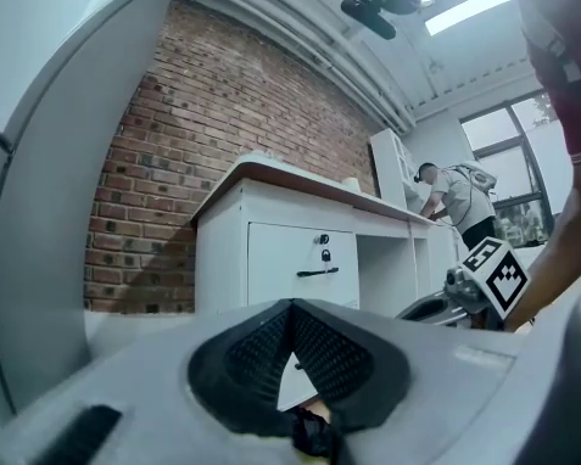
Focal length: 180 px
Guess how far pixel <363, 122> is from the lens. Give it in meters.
2.02
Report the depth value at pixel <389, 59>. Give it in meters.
1.56
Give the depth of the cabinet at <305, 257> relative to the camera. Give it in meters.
0.37
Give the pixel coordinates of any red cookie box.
not in view
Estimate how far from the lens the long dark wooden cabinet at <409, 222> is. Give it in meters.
no long dark wooden cabinet in this image
